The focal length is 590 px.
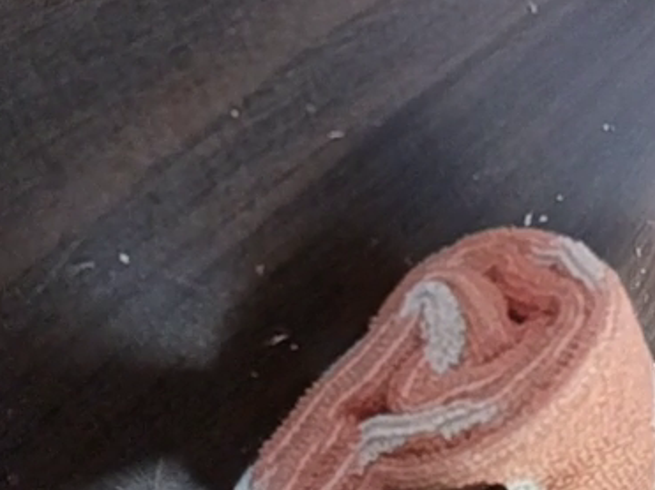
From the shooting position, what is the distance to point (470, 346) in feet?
0.280

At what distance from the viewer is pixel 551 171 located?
14.7cm

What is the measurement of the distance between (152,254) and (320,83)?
40mm

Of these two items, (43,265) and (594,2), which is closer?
(43,265)

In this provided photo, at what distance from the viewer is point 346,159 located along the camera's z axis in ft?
0.341

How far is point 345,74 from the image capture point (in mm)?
101

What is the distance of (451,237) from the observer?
0.124 meters

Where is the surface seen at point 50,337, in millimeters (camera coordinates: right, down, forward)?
(-38, 13, 75)

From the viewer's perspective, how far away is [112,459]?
8.2cm

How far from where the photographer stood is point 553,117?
14.6cm

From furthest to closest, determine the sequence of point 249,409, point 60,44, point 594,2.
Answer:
point 594,2 → point 249,409 → point 60,44

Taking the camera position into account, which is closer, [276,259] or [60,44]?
[60,44]

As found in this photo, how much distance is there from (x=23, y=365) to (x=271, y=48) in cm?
6.0

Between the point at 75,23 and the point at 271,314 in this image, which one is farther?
the point at 271,314

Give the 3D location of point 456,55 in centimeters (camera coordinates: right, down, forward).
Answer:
(2.7, -4.0, 11.9)

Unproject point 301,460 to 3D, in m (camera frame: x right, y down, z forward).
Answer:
(-0.005, 0.032, 0.086)

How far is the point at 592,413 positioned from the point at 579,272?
0.022 meters

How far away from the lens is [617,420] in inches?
3.24

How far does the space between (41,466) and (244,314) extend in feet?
0.130

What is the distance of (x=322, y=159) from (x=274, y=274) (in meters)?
0.021

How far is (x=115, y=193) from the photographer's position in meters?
0.079

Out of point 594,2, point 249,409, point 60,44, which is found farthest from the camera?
point 594,2

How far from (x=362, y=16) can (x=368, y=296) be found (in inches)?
2.03
